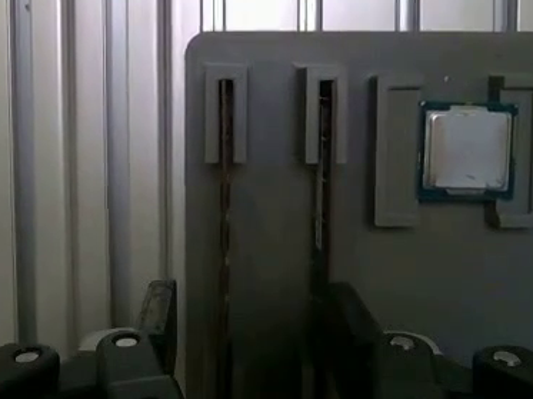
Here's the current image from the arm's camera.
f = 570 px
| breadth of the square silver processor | 32 millimetres |
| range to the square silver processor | 209 millimetres |
